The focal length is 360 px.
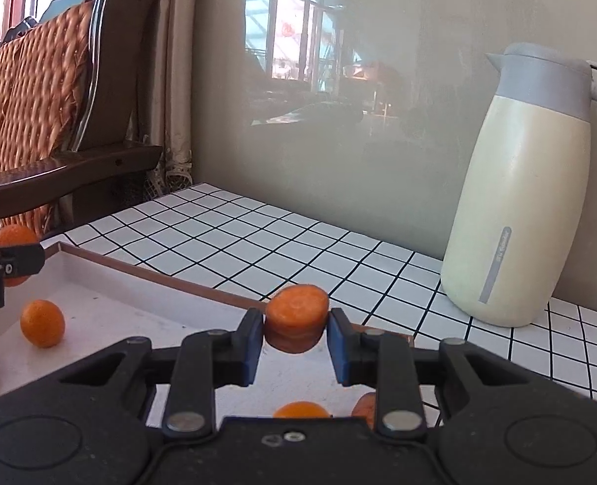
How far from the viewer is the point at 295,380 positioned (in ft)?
0.844

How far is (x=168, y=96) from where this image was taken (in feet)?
1.976

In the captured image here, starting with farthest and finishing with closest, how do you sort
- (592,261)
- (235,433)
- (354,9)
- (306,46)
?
(306,46), (354,9), (592,261), (235,433)

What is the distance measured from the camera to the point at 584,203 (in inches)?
14.00

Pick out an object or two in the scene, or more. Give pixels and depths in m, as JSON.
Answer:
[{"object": "cream thermos jug", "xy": [521, 211], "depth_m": 0.284}]

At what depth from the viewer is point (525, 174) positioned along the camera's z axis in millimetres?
276

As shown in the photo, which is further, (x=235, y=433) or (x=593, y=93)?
(x=593, y=93)

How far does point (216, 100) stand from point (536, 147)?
0.526 m

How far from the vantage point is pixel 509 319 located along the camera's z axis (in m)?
0.322

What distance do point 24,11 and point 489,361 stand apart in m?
2.223

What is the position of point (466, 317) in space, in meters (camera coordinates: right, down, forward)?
(0.173, 0.078, 0.347)

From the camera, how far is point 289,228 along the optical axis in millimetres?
503

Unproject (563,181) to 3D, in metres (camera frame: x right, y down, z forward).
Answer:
(0.238, -0.052, 0.264)

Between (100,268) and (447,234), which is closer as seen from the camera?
(100,268)

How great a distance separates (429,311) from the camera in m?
0.354

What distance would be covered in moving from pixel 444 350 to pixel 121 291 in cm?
29.7

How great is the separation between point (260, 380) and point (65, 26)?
72.1cm

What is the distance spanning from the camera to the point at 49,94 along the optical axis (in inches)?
21.19
